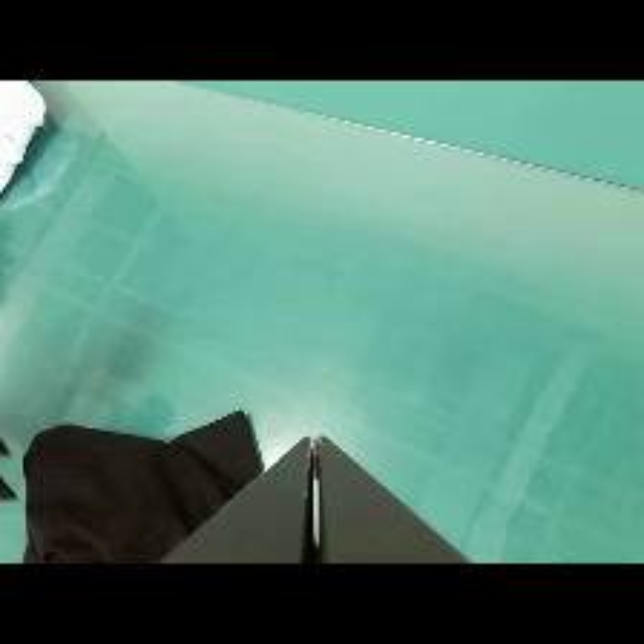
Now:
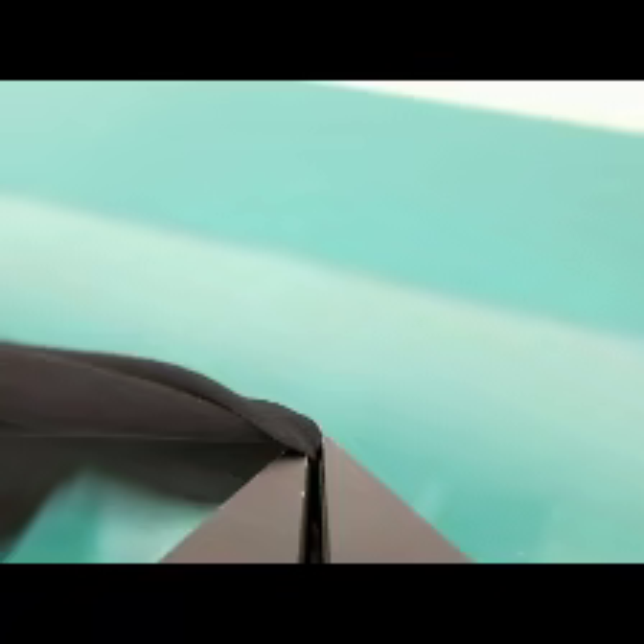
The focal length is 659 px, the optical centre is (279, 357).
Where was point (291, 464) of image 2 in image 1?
on the gripper
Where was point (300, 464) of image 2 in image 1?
on the gripper
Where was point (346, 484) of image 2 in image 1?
on the gripper
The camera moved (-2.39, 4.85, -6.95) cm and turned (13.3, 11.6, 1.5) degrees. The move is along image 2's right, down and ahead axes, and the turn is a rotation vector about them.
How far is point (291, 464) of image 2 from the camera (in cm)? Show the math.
Match in image 1: it moves with the camera, so can't triangulate
Depth by eye ≈ 14.7 cm
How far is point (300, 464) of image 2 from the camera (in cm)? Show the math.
Match in image 1: it moves with the camera, so can't triangulate
Depth by eye ≈ 14.6 cm
